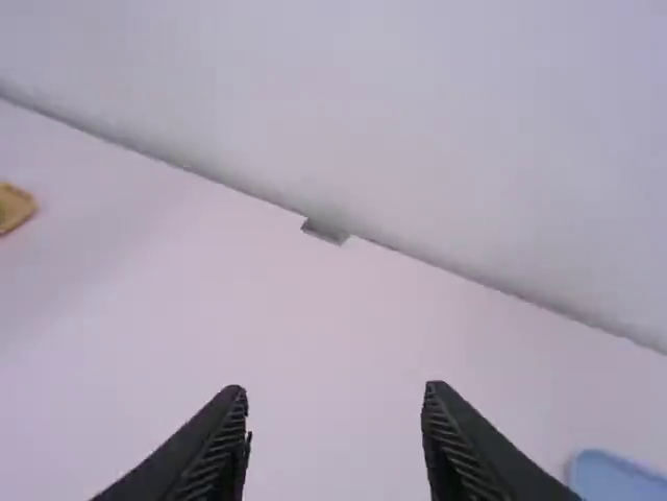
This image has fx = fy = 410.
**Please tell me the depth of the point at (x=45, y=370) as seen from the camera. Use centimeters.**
40.6

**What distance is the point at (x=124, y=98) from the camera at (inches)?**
25.4

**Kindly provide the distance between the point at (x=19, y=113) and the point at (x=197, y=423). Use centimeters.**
87.8

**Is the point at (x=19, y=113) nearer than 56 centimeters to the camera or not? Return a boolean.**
False

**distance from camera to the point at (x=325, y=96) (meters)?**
0.501

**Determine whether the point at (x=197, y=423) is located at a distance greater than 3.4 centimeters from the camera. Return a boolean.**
True

